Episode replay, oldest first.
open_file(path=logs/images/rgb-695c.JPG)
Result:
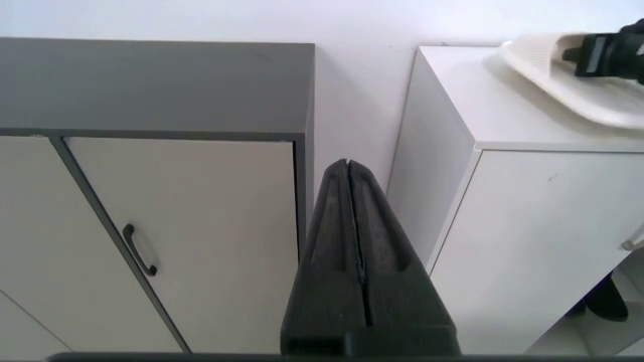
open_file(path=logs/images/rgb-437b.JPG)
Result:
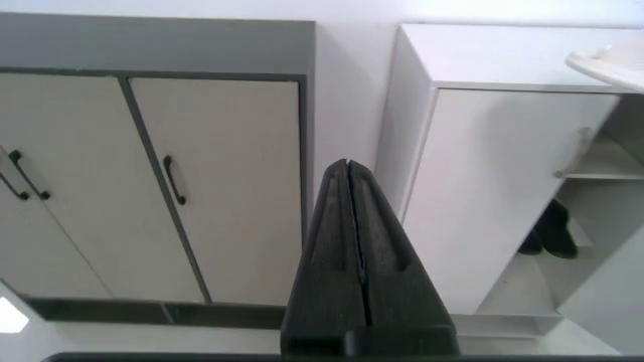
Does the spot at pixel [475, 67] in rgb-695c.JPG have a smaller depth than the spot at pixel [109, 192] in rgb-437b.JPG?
yes
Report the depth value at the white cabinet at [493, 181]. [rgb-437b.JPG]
52.1 cm
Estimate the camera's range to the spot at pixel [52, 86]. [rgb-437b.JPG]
44.3 cm
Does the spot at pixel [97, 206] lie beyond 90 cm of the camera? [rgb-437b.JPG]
no
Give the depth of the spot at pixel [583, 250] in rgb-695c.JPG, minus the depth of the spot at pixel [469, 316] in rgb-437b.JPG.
-52.5 cm
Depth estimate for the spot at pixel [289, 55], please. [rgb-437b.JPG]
46.6 cm
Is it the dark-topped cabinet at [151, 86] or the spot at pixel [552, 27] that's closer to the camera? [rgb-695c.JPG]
the dark-topped cabinet at [151, 86]
